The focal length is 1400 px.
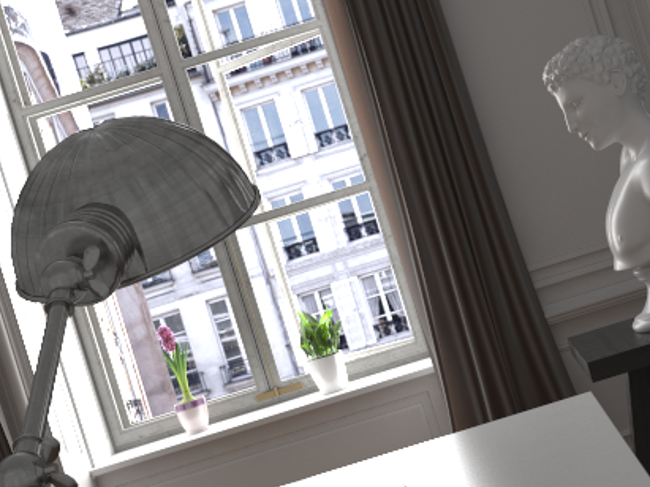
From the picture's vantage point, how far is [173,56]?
6147 millimetres

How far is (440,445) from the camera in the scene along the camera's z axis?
334 centimetres

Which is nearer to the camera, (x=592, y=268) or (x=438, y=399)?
(x=592, y=268)

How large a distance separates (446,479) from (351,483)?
385 millimetres

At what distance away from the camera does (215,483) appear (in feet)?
19.2

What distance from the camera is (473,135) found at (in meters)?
5.29

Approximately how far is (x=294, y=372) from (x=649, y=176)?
528cm

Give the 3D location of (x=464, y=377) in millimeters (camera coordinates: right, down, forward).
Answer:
(528, 506, 5282)

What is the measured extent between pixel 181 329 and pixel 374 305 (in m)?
1.23

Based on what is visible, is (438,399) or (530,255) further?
(438,399)

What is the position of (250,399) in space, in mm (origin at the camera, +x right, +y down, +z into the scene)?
(-316, 674, 6154)

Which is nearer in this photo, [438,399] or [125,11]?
[438,399]

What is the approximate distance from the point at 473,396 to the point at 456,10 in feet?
4.87

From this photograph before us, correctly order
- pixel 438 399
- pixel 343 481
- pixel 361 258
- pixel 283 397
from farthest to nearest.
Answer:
pixel 361 258, pixel 283 397, pixel 438 399, pixel 343 481

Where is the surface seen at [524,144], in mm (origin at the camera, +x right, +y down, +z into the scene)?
(771, -383, 5361)

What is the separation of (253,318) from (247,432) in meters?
0.53

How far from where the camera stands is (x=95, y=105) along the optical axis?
29.7 ft

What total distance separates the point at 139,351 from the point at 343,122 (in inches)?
76.2

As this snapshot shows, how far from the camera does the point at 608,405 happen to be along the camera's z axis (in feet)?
17.5

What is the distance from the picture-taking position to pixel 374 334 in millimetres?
8999

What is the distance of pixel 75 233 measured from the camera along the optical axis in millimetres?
1095

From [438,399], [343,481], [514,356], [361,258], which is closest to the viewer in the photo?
[343,481]

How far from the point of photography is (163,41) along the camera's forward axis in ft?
20.2
